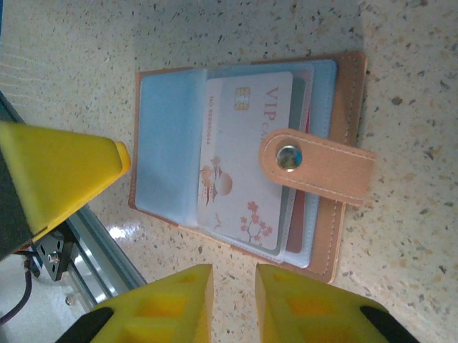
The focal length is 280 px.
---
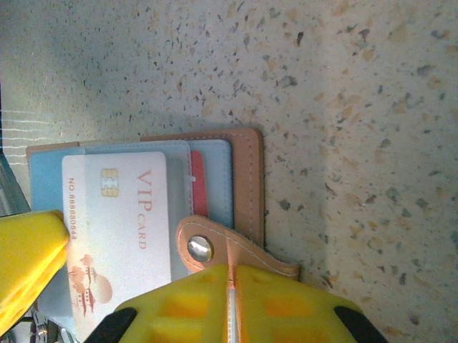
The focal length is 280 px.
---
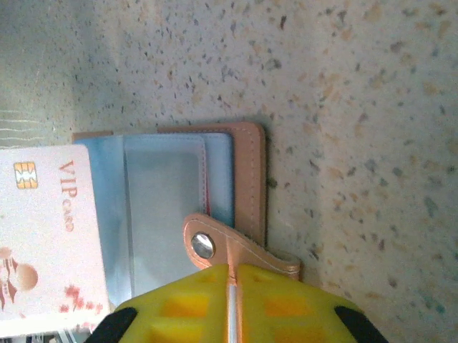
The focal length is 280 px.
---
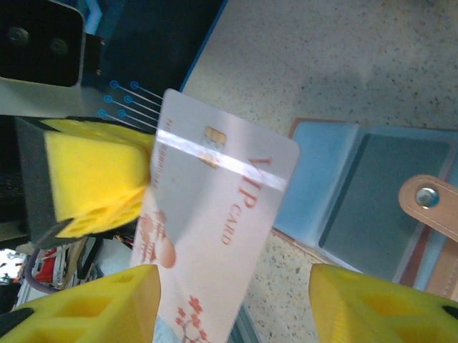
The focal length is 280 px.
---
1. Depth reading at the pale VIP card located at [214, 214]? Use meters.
About 0.092 m
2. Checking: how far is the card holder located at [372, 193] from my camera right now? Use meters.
About 0.176 m
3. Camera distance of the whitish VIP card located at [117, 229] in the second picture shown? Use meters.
About 0.114 m
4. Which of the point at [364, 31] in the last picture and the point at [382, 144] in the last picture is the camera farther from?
The point at [364, 31] in the last picture
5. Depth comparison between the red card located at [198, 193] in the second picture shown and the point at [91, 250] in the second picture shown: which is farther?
The point at [91, 250] in the second picture shown
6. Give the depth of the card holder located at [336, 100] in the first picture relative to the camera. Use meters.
About 0.123 m
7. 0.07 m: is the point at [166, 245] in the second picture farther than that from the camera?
Yes
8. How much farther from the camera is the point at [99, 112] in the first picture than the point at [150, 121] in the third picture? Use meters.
0.121 m
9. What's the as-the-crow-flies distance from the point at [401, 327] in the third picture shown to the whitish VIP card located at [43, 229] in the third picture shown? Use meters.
About 0.133 m
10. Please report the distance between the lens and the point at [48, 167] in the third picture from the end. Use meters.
About 0.140 m
